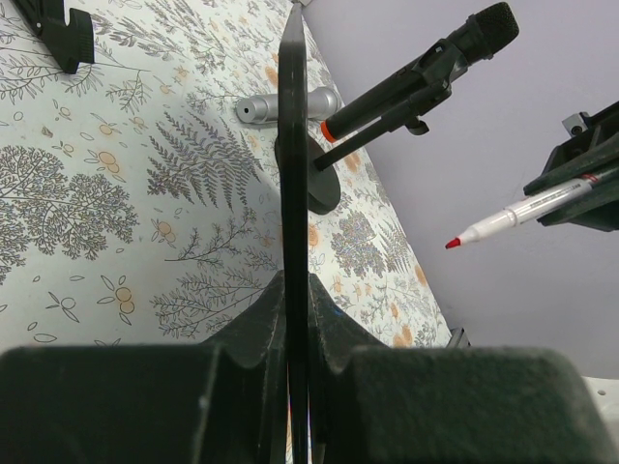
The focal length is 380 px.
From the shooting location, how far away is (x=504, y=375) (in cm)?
3.2

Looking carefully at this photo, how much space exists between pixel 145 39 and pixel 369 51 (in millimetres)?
532

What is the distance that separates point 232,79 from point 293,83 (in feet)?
1.302

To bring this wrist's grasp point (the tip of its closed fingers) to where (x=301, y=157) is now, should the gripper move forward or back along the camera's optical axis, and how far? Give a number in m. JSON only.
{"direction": "back", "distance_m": 0.073}

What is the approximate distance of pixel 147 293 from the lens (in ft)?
0.782

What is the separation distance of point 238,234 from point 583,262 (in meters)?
0.597

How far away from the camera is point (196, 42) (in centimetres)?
40.6

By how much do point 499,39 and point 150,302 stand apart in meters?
0.411

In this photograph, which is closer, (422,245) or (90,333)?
(90,333)

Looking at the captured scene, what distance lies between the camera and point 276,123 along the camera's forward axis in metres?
0.470

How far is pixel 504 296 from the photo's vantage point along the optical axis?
0.686 meters

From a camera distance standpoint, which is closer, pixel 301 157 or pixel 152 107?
pixel 301 157

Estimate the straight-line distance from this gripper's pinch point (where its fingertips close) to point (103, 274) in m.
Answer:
0.136

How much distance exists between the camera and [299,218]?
8.3cm

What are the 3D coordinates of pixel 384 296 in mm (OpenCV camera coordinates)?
(114, 84, 524)

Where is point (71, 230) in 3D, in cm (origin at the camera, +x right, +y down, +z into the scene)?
(-13.2, -0.3, 21.6)

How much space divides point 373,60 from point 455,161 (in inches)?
10.21

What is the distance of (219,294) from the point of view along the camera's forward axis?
28.5cm

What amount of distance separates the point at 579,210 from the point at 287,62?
0.168 m

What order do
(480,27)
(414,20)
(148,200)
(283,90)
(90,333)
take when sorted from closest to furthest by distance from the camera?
(283,90), (90,333), (148,200), (480,27), (414,20)

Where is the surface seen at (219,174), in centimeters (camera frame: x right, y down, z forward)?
(-7.5, -5.5, 34.4)

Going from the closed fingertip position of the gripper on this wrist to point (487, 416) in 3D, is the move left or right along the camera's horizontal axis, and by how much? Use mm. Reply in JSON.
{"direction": "right", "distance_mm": 16}

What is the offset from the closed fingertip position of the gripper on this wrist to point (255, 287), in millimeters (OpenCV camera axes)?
(-37, 26, 171)

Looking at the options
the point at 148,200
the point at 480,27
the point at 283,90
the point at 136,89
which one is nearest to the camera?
the point at 283,90

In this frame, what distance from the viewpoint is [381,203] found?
671 millimetres

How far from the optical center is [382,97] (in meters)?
0.453

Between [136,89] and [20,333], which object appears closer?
[20,333]
